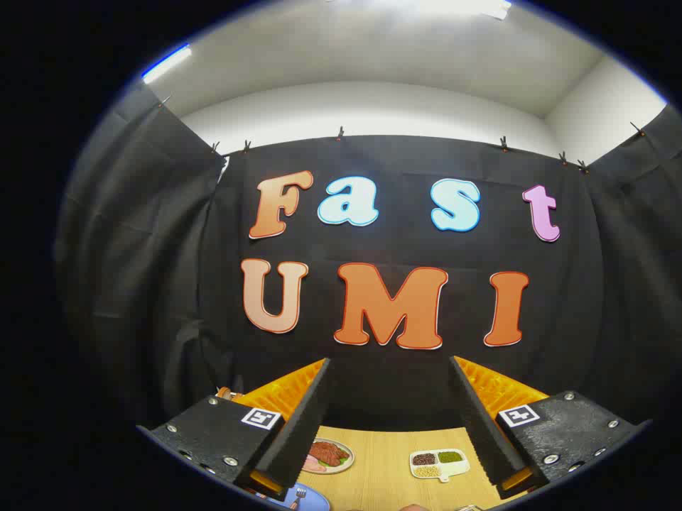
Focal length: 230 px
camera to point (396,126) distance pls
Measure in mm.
1185 mm
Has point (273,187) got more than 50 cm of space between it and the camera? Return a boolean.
true
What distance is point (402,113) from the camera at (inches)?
47.5 in
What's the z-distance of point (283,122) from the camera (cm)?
136.5 cm
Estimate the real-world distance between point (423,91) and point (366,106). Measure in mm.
483 mm
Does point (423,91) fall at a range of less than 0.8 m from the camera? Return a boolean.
false
